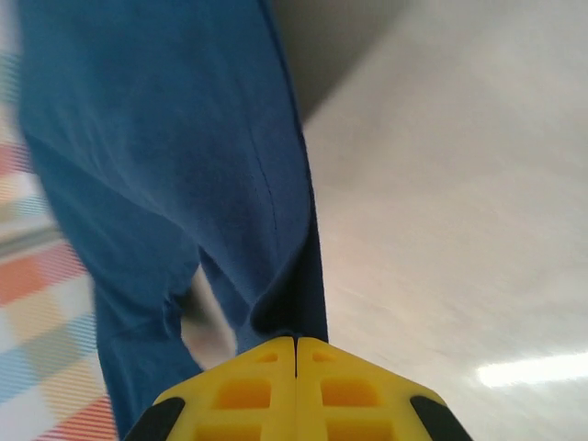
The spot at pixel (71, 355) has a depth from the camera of 29.5 inches.
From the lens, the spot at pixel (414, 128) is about 7.2 inches away.
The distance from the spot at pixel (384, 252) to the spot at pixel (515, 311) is 2.9 inches.
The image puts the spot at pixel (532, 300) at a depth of 6.7 inches.
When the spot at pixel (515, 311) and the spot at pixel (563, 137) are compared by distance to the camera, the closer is the spot at pixel (563, 137).
